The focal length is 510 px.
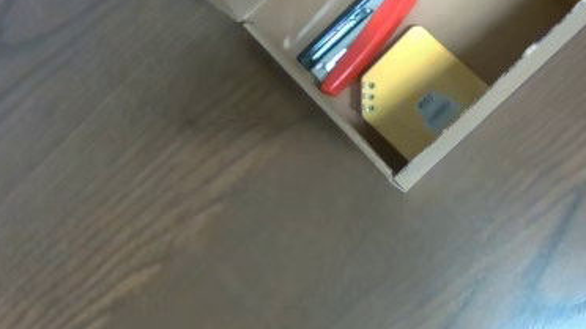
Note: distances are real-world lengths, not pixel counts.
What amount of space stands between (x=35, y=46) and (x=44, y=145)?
9.0 centimetres

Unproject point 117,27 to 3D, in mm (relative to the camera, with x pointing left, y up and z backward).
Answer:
(147, 116, -474)

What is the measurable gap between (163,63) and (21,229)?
0.188 metres

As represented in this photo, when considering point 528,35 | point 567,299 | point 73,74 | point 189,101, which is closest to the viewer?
point 567,299

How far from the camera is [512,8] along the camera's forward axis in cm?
37.4

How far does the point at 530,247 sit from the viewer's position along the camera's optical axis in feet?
1.141

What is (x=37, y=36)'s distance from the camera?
0.497 meters

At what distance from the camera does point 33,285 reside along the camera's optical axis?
46.6cm

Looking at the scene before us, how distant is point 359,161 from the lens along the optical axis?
39.5 centimetres

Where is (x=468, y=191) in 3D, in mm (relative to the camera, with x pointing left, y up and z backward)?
(-131, -20, -367)

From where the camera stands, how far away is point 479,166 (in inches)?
14.43

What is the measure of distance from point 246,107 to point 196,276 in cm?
14.2

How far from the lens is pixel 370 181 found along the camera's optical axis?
39.0cm

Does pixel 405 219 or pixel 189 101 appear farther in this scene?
pixel 189 101

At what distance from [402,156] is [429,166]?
1.42 inches

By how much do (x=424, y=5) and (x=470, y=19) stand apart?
3.7 cm

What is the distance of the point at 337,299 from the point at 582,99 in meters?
0.236

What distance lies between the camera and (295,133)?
0.414 metres

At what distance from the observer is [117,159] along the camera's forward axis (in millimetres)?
457

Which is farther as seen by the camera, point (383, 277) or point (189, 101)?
point (189, 101)

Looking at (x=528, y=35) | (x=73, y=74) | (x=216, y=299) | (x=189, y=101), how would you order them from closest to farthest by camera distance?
1. (x=528, y=35)
2. (x=216, y=299)
3. (x=189, y=101)
4. (x=73, y=74)

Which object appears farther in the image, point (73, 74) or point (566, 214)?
point (73, 74)

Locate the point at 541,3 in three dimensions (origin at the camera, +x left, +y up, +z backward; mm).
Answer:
(-186, 122, -367)
